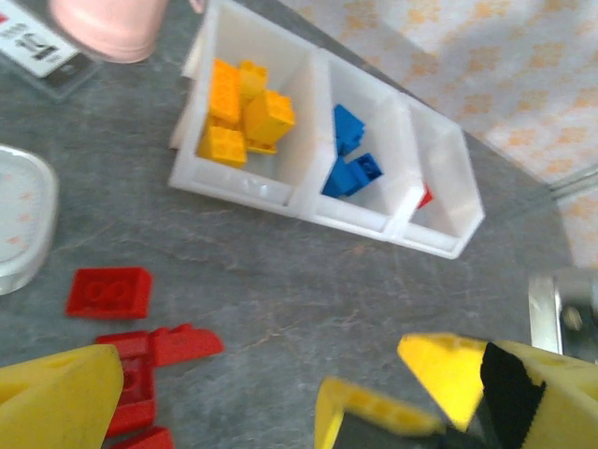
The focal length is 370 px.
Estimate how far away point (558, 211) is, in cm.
79.9
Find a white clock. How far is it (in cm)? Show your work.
Position in the image: (28, 180)
Edges: (29, 152), (29, 281)
Size in pixels = 281 − 152 = 129 px
Physical size ≈ 8.3 cm
Depth = focal length × physical size ÷ size in pixels = 370 × 8.3 ÷ 129 = 23.8 cm
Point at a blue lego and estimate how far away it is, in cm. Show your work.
Position in the image: (349, 130)
Edges: (348, 110), (351, 150)
Size in pixels = √((351 − 348)² + (150 − 110)²) = 40 px
Physical size ≈ 4.3 cm
Depth = focal length × physical size ÷ size in pixels = 370 × 4.3 ÷ 40 = 39.8 cm
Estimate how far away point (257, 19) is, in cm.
35.1
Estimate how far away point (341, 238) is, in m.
0.413
